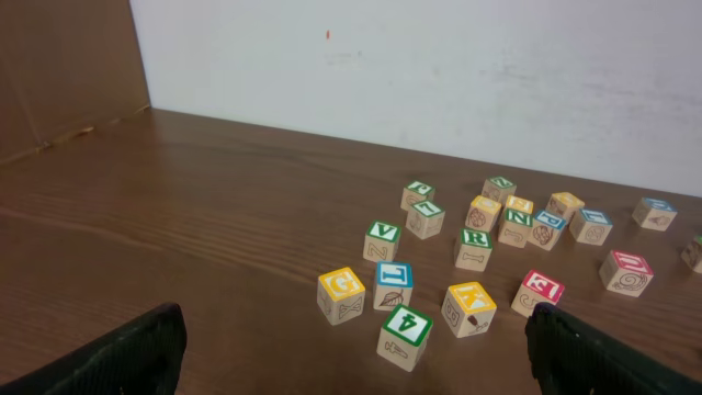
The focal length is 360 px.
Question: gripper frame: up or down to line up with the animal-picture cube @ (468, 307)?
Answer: It's down.

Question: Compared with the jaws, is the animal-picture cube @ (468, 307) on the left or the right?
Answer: Right, that's it.

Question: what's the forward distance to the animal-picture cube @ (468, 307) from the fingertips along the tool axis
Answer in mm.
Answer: Around 145 mm to go.

